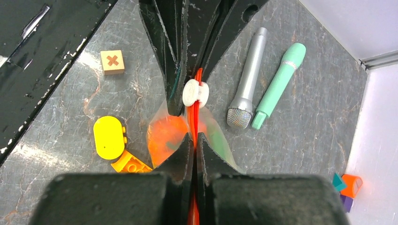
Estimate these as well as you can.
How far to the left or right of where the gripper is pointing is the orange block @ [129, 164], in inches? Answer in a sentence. It's 4.0 in left.
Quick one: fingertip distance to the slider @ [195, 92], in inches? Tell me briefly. 1.7 in from the fingertips.
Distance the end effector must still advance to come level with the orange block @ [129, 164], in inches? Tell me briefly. Something like 2.0 in.
